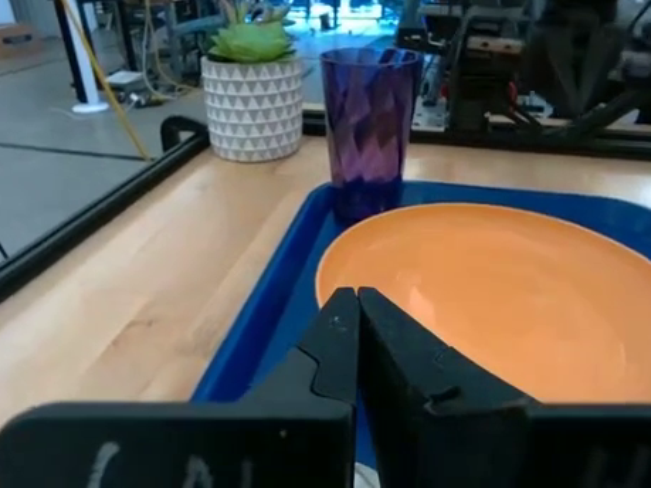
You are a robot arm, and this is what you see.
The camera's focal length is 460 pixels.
Operator: How wide should I open the fingers to get around the white patterned pot? In centimeters, please. Round it. Spell it out.
Robot: Twelve centimetres
Operator: How far into the scene is the plate, counting from the camera? In centimeters, please. Round it. Spell it out.
Robot: Thirty-four centimetres
Operator: How far from the camera would you say the white patterned pot is? In centimeters, please. Round it. Spell it out.
Robot: Fifty-seven centimetres
